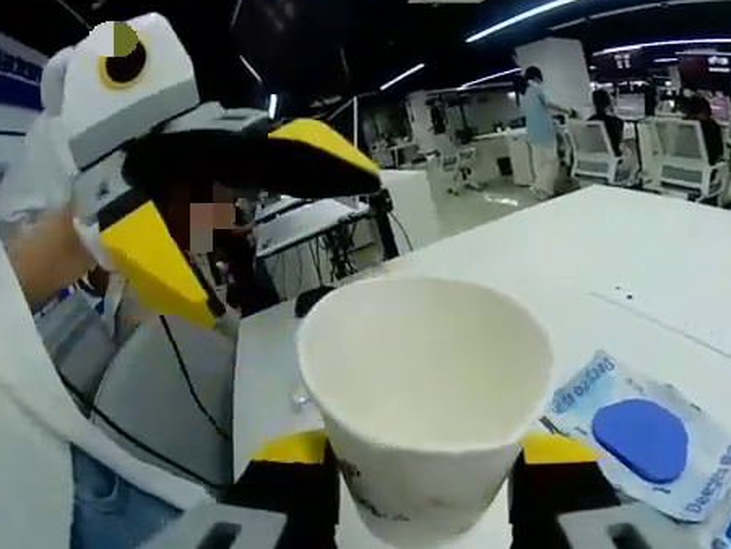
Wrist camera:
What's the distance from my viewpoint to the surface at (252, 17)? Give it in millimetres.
~666 millimetres
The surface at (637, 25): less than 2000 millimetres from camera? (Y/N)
N
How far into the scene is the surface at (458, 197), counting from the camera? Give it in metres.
~4.379 metres
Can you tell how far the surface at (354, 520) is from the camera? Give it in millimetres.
~252 millimetres
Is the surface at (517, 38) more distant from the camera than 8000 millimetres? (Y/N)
N
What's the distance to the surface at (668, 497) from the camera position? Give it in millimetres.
~140 millimetres
